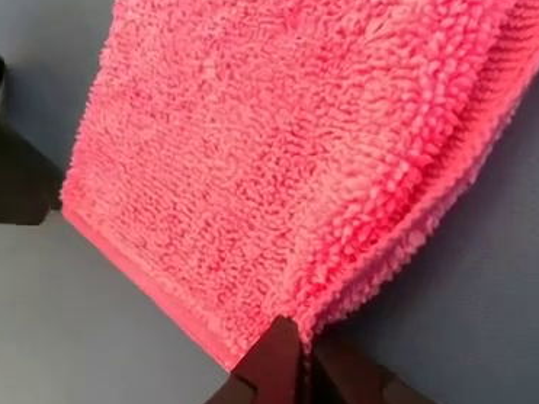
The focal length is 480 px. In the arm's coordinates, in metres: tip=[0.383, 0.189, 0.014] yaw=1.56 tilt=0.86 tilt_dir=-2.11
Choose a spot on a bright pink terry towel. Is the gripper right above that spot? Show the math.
Bright pink terry towel: at (298, 111)
Where the gripper would land: (314, 334)
Error right in the image ≈ -0.002 m
Error up in the image ≈ 0.054 m
Image right, in the arm's axes = (cos(yaw), sin(yaw)) = (cos(1.56), sin(1.56)) = (0.011, 1.000)
Image up, in the arm's axes = (-sin(yaw), cos(yaw)) = (-1.000, 0.011)
Move = error right * image right + error up * image up = -0.002 * (0.011, 1.000) + 0.054 * (-1.000, 0.011) = (-0.054, -0.001) m
Target = tip + move = (0.383, 0.189) + (-0.054, -0.001) = (0.329, 0.188) m
Distance to move = sqrt((-0.054)^2 + (-0.001)^2) = 0.054 m
Lined up (within 0.02 m)? 0.054 >= 0.02, so no
